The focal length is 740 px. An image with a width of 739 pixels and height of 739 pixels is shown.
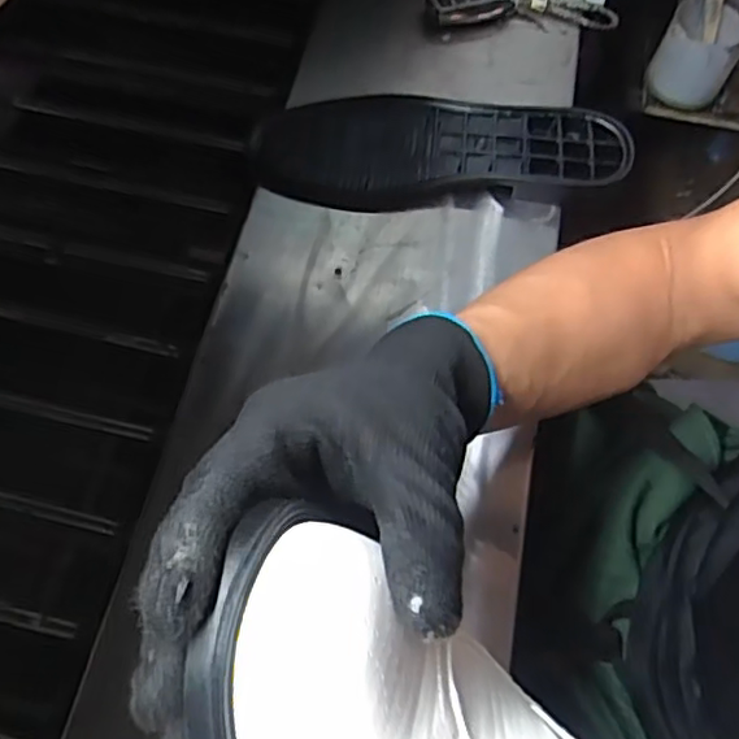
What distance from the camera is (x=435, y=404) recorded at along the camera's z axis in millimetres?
274

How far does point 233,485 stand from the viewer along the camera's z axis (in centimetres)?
20.7

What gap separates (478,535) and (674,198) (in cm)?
118.9

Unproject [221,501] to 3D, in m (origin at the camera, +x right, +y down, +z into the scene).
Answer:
(-0.039, 0.035, 0.200)

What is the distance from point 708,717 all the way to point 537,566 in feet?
0.48

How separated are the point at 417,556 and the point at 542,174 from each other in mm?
410

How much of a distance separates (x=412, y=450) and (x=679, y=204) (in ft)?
4.55

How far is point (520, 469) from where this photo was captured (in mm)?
489

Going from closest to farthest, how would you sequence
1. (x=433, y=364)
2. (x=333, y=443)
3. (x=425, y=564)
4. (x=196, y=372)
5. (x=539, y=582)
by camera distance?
1. (x=425, y=564)
2. (x=333, y=443)
3. (x=433, y=364)
4. (x=196, y=372)
5. (x=539, y=582)

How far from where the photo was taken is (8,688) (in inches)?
24.61

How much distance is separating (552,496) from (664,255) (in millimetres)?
223

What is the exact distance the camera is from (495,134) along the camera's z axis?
572 mm

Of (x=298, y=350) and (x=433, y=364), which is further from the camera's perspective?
(x=298, y=350)

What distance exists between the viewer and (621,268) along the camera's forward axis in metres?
0.41

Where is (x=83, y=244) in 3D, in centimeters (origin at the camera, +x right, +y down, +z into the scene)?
(-22.6, -9.9, 57.3)

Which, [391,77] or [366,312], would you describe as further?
[391,77]

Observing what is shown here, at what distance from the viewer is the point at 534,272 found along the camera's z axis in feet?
1.28

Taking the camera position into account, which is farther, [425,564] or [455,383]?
[455,383]

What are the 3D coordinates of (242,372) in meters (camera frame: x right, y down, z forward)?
(-0.087, 0.001, 0.506)

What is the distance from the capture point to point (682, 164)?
139.7 cm

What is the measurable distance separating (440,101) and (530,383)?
31.5 centimetres

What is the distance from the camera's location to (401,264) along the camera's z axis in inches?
21.41

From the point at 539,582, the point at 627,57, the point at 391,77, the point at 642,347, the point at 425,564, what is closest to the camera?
the point at 425,564
